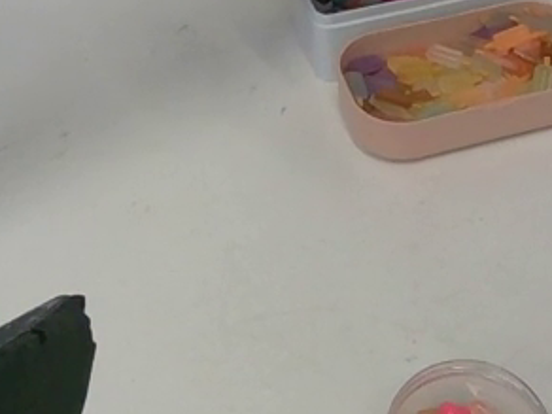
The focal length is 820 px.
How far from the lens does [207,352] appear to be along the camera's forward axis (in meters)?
0.496

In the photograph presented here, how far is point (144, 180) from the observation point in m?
0.590

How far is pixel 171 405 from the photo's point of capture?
476mm

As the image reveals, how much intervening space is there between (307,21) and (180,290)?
22.9cm

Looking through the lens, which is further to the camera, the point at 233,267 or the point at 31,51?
the point at 31,51

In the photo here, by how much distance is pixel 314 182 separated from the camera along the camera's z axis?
57.5 centimetres

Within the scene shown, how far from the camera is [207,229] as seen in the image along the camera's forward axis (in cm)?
55.6

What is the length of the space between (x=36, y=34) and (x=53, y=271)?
0.828 feet

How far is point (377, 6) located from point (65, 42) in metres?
0.270

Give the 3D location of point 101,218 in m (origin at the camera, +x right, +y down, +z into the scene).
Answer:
(-0.119, 0.008, 0.571)

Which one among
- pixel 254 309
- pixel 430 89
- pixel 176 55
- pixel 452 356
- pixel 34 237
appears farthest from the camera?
pixel 176 55

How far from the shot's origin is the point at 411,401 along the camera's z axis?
419 millimetres

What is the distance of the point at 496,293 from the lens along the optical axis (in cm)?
50.5

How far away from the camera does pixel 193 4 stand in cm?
71.6

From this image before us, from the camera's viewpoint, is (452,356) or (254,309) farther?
(254,309)

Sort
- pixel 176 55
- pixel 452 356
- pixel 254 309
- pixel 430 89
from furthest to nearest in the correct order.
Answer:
pixel 176 55
pixel 430 89
pixel 254 309
pixel 452 356

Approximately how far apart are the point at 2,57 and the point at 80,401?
0.597 meters

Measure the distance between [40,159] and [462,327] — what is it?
32.8 centimetres

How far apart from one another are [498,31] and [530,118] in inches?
3.38

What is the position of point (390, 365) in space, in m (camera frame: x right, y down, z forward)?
(0.068, 0.094, 0.480)

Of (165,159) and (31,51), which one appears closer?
(165,159)

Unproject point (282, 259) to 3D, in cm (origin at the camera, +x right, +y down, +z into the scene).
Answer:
(0.5, 3.5, 53.4)

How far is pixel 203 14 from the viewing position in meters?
0.705
